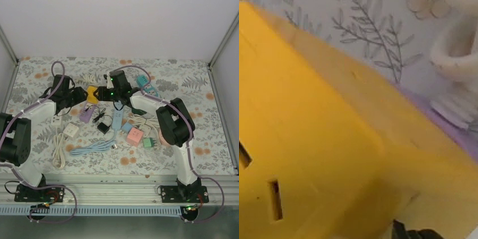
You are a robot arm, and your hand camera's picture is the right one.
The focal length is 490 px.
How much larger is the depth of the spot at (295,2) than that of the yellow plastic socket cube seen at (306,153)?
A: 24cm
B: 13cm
B
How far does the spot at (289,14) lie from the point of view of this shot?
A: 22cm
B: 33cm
A
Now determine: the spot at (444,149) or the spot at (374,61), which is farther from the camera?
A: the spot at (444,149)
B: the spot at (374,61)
B
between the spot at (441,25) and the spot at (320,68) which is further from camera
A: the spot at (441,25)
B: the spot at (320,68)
A
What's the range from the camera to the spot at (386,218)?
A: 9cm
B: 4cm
A
